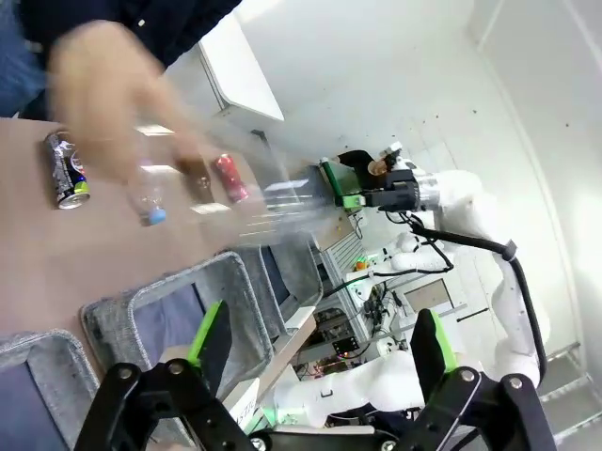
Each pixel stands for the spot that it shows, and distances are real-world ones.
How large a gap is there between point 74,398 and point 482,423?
365 mm

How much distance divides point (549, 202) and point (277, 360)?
2.255 meters

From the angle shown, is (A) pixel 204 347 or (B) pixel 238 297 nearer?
(A) pixel 204 347

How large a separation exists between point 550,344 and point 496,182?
1.235m

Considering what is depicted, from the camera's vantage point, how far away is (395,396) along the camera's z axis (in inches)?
28.54

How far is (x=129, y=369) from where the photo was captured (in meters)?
0.094

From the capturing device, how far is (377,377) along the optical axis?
0.763 meters

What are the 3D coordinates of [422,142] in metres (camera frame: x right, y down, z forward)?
(0.981, -0.686, 2.399)

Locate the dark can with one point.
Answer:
[69,169]

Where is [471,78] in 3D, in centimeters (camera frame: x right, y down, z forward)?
(137.9, -119.5, 220.4)

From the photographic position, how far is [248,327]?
57.3 cm

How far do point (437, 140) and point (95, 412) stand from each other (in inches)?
104.23

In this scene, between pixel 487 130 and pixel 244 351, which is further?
pixel 487 130

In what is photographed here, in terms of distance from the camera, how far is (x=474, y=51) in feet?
7.161

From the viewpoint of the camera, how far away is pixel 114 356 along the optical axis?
0.346 metres

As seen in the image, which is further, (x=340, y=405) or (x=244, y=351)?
(x=340, y=405)

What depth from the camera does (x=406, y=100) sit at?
8.002 feet

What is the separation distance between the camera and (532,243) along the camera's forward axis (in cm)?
196.0
